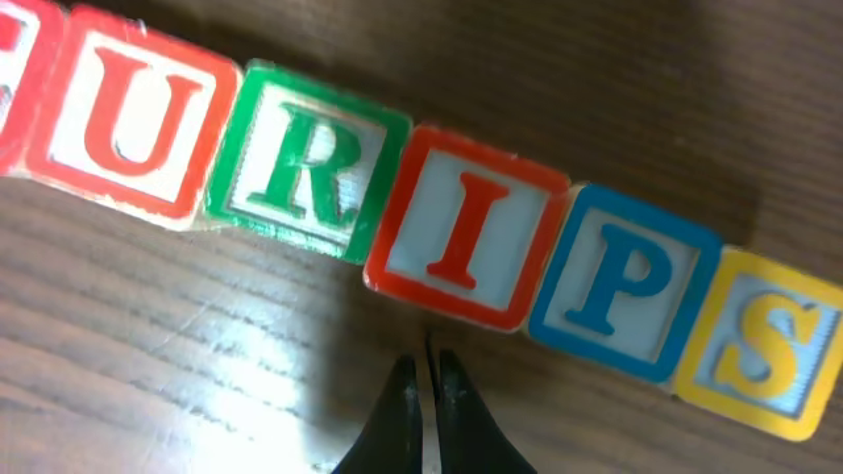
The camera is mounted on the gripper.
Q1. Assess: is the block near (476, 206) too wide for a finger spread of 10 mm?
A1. yes

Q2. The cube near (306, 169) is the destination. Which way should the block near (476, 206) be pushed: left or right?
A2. left

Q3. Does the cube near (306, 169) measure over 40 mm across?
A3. no

